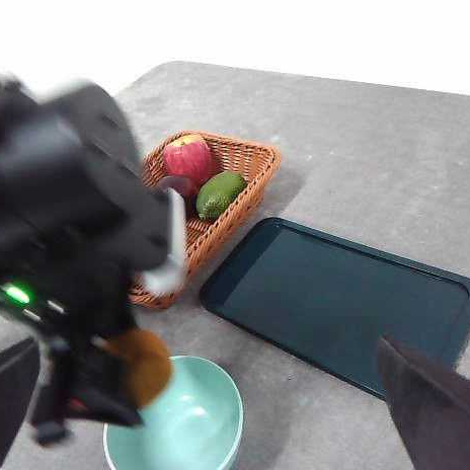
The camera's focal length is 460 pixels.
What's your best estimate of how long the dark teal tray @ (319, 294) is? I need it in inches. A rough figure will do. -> 10 in
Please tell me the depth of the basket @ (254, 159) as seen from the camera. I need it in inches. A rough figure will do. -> 25 in
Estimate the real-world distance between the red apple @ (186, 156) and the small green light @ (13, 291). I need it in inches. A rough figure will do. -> 16 in
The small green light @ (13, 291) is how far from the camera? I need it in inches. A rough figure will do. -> 9 in
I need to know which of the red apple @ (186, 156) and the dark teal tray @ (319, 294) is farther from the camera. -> The red apple
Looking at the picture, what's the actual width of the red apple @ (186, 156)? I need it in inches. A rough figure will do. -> 3 in
